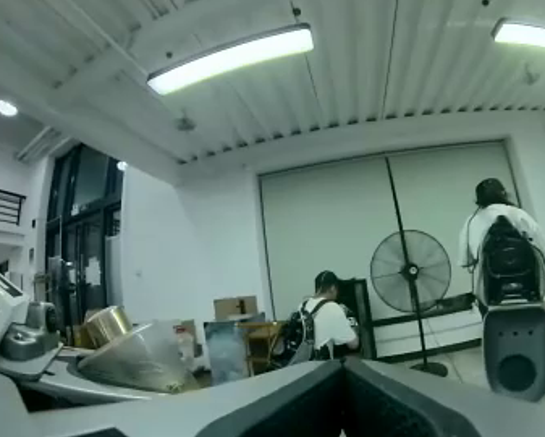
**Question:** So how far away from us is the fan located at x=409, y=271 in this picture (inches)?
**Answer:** Maybe 73.7 inches.

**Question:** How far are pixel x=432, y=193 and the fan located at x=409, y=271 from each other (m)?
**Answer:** Estimated: 1.222 meters.

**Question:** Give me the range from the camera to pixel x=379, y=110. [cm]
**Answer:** Maybe 244.9 centimeters.

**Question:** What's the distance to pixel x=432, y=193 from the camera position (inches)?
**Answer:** It's 98.0 inches away.

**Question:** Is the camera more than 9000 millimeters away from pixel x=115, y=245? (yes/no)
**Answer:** no

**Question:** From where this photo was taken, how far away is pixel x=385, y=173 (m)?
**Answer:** Approximately 2.733 meters.

